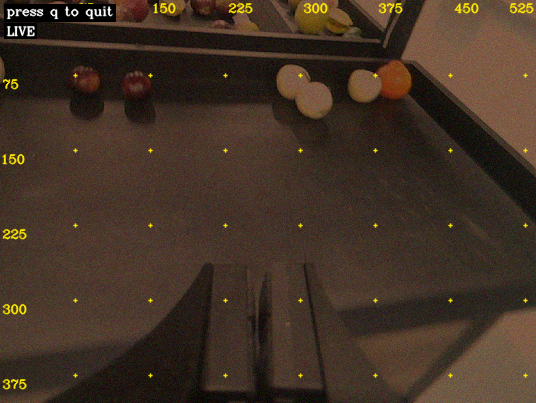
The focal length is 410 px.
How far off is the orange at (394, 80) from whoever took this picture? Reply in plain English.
Around 103.4 cm.
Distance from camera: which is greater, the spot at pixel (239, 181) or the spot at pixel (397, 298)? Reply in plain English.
The spot at pixel (239, 181), it's more distant.
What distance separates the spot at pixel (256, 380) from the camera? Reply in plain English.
It's about 7.7 cm away.
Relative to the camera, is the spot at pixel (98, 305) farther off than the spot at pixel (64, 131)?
no
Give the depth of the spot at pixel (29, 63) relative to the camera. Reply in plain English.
About 88.7 cm from the camera.
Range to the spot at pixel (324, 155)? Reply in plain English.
Estimated at 85.3 cm.
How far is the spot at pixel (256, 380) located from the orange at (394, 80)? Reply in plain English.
They're about 105.7 cm apart.
